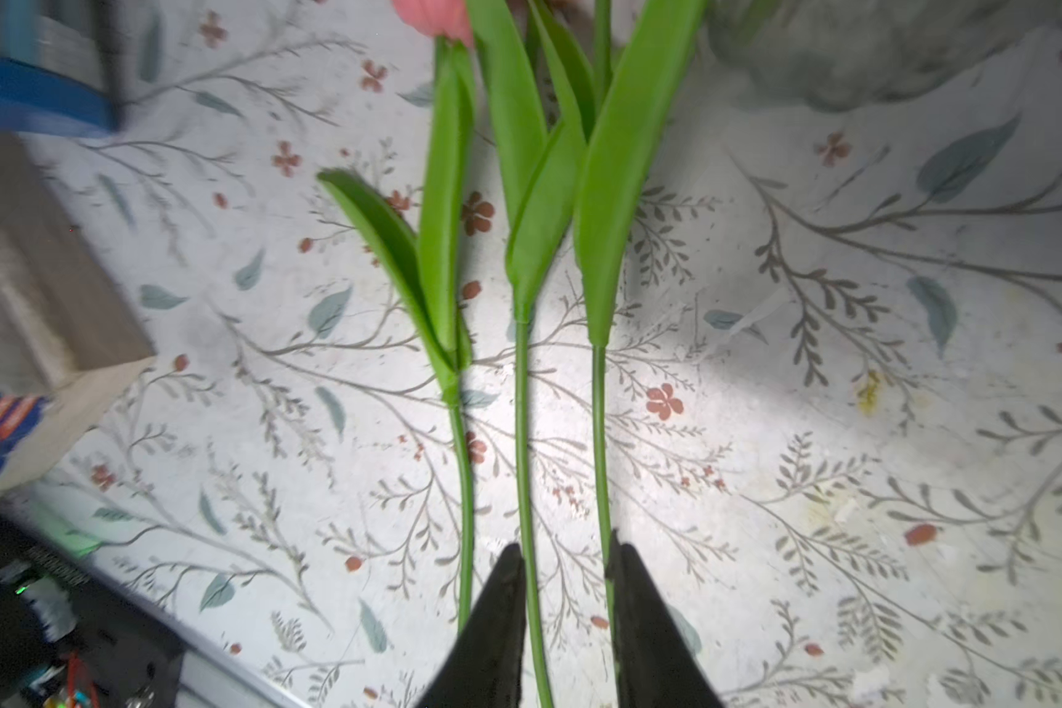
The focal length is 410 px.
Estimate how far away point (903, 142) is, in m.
0.135
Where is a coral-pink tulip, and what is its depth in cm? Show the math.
Pixel: (421, 5)
Edge pixels: (394, 7), (465, 7)
Apparent size = 465 - 394 = 71 px
True size: about 2.4 cm
Depth = focal length * true size / apparent size = 410 * 2.4 / 71 = 13.9 cm
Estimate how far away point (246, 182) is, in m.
0.192
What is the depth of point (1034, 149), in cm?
12.8
